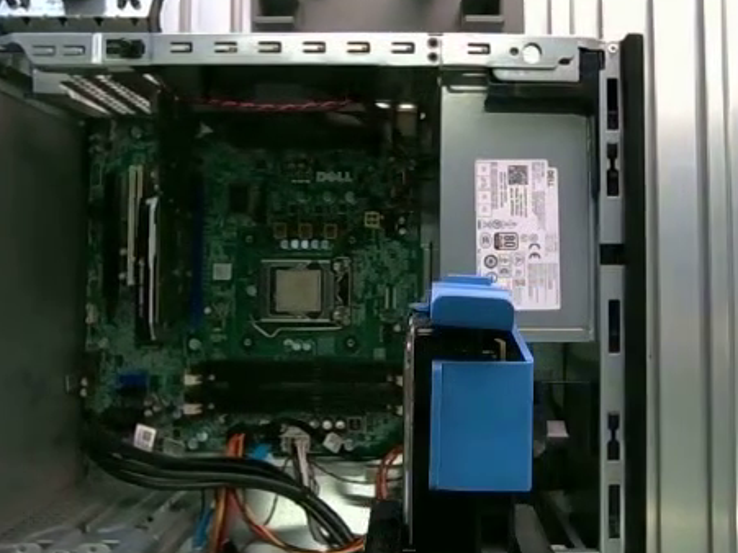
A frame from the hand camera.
Prompt: What's the distance from my viewpoint to point (532, 67), in m?
Response: ~0.31 m

Prompt: How far is point (177, 133) from me, looking through this camera, in m?
Response: ~0.44 m

Prompt: Are the camera and point (707, 548) more than 0.69 m apart?
Response: no

Prompt: Tell me the distance between the camera and point (565, 303). [m]
Response: ~0.32 m

Prompt: Please tell me the depth of point (403, 64) as seen from the camera. [m]
Response: ~0.32 m

